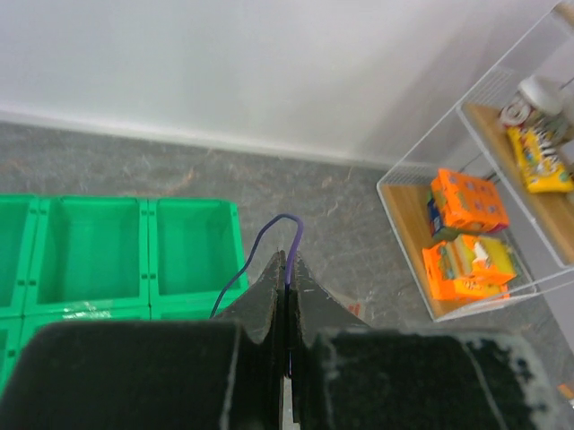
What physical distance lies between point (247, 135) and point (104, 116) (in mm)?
248

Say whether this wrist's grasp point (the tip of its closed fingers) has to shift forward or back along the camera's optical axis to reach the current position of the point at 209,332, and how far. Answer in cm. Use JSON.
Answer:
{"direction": "back", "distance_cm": 11.6}

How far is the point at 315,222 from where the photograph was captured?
65.1 cm

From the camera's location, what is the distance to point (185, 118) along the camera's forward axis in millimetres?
623

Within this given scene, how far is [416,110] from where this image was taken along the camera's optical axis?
2.311ft

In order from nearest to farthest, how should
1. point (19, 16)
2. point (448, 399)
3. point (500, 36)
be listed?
point (448, 399)
point (19, 16)
point (500, 36)

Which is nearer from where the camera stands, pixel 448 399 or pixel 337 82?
pixel 448 399

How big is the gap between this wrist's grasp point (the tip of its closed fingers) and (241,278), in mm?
321

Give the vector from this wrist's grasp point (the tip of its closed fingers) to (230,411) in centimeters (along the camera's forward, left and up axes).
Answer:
(-11.6, 0.3, 0.1)

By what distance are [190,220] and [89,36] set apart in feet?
0.954

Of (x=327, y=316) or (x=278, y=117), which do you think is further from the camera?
(x=278, y=117)

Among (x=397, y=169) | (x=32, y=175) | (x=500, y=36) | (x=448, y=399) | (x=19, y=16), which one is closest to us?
(x=448, y=399)

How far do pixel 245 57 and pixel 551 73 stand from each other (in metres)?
0.593

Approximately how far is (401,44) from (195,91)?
0.346m

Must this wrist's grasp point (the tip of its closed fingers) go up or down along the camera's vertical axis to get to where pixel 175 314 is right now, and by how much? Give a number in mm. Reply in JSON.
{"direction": "down", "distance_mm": 98}

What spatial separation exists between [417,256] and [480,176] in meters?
0.330

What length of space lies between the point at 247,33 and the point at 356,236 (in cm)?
39.2

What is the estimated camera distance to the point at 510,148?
53.7 cm

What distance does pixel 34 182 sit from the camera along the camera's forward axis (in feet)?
1.655

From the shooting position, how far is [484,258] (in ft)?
1.972

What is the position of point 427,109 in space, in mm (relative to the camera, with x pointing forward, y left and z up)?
(707, -272, 215)

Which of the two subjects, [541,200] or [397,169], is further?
[397,169]

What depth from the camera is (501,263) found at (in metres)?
0.624

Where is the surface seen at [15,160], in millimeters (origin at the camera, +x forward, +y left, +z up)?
(511, 407, 81)

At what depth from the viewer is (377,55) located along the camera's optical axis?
1.901 feet

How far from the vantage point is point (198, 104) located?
60.3 centimetres

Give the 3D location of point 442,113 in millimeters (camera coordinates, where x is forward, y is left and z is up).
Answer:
(724, -311, 213)
